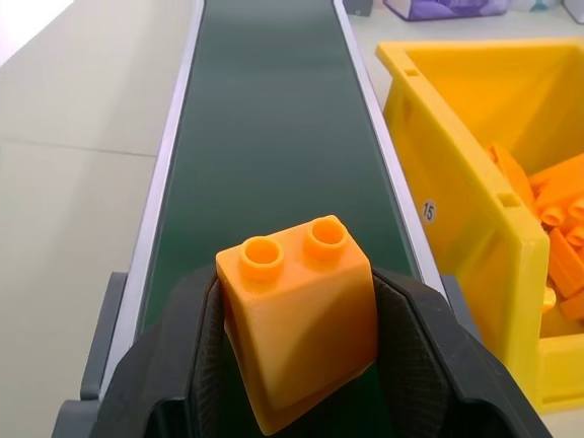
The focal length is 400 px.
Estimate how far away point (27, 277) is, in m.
0.199
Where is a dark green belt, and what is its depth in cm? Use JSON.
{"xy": [265, 122], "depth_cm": 16.8}
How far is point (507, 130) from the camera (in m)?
0.247
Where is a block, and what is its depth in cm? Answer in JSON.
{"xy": [297, 315], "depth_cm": 8.4}
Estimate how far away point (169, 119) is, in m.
0.166
